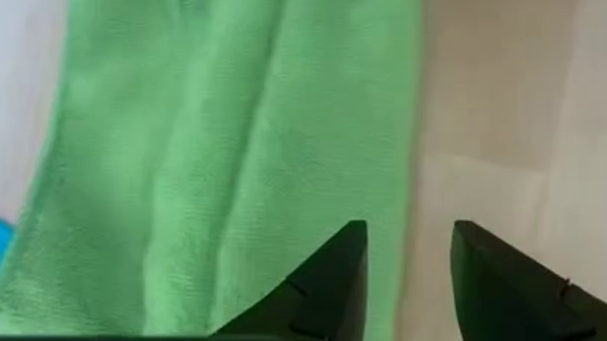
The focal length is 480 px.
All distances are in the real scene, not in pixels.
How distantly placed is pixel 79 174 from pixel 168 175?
0.116 feet

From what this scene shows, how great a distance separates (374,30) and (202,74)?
0.199 ft

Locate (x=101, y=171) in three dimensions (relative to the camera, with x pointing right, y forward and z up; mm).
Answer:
(-70, 178, 0)

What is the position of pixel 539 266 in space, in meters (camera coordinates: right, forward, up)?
(0.040, 0.077, -0.016)

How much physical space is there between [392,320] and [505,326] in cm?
9.1

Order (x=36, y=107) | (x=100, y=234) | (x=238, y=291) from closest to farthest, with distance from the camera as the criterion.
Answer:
(x=238, y=291) → (x=100, y=234) → (x=36, y=107)

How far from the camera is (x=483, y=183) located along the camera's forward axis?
6.20 inches

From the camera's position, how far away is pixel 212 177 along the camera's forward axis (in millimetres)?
162

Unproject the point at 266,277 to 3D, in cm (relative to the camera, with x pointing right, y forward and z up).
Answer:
(-1.1, 15.5, -3.4)

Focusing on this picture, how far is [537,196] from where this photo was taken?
0.499 feet

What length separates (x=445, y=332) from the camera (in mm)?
155

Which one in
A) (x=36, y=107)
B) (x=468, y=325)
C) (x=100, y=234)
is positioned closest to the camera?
(x=468, y=325)

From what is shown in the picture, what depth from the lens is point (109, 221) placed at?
0.175 meters

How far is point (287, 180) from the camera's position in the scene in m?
0.159

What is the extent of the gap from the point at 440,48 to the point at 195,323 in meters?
0.124

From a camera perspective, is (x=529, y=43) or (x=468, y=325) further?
(x=529, y=43)

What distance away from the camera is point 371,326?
15.7 cm

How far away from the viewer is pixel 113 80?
0.181 meters

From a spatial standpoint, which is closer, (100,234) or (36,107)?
(100,234)

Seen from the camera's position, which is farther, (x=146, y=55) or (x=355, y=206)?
(x=146, y=55)

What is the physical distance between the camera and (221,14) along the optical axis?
0.170 metres

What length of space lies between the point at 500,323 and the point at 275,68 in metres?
0.115

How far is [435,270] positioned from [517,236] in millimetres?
29
